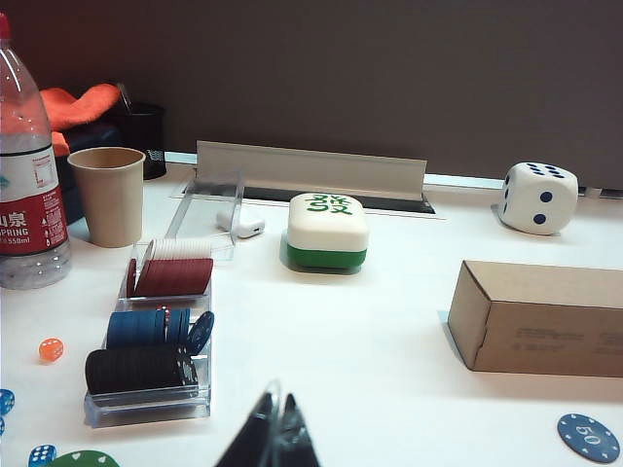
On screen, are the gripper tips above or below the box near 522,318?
below
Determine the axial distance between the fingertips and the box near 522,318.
about 204 millimeters
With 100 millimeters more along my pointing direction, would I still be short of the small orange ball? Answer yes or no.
yes
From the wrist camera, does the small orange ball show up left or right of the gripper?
left
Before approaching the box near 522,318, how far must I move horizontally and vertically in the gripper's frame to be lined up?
right by 163 millimeters / down by 142 millimeters
